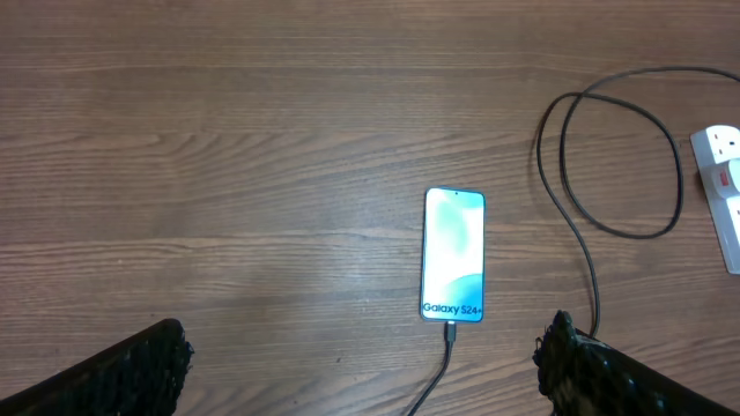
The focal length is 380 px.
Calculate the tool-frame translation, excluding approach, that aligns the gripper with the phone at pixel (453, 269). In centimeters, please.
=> You'd move 9.9cm right and 19.0cm down.
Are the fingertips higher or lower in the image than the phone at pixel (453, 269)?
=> In the image, the fingertips appear lower than the phone at pixel (453, 269).
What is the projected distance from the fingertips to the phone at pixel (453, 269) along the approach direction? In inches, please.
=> 11.8in more.
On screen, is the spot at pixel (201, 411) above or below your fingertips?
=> The spot at pixel (201, 411) appears below the fingertips in the photo.
